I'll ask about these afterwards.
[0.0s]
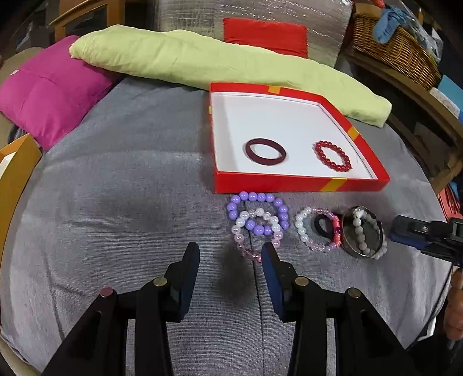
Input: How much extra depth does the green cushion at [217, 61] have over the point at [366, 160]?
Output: 5.1 centimeters.
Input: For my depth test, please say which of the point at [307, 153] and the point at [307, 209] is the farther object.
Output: The point at [307, 153].
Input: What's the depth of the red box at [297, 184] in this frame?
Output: 18.6 centimeters.
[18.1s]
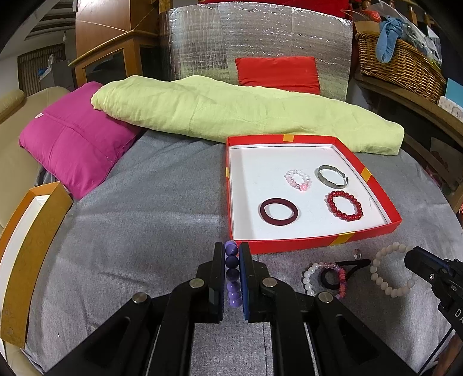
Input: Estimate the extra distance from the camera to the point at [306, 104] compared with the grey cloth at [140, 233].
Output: 20.1 centimeters.
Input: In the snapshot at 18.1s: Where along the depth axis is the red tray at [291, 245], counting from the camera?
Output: 19.1 centimeters.
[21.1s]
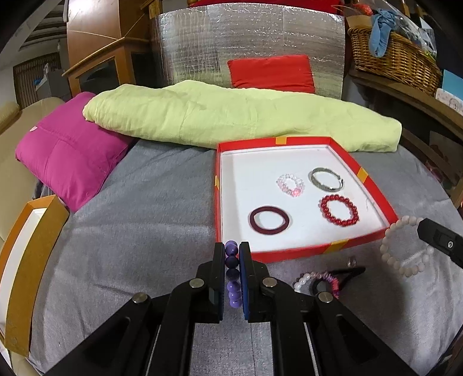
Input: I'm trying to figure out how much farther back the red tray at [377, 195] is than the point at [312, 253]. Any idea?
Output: 4.5 centimeters.
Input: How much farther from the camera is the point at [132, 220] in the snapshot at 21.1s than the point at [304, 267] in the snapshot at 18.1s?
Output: 7.8 centimeters.
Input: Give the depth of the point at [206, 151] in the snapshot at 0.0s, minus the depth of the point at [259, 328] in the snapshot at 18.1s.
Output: 9.2 centimeters.
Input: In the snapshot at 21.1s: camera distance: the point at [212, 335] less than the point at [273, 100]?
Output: Yes.
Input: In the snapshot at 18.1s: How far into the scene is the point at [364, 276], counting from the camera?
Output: 16.1 centimeters.
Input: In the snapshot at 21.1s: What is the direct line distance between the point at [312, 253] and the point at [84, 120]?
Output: 57.2 centimeters.
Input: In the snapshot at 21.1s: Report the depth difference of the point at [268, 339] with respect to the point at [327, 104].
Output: -31.2 centimeters.
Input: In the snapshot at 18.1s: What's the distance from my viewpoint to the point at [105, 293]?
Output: 15.4 centimeters.
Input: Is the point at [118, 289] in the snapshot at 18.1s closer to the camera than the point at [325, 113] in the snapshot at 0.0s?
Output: Yes.
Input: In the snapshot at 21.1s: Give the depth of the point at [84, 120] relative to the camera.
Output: 34.5 centimeters.
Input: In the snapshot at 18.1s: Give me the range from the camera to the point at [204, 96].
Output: 43.4 centimeters.
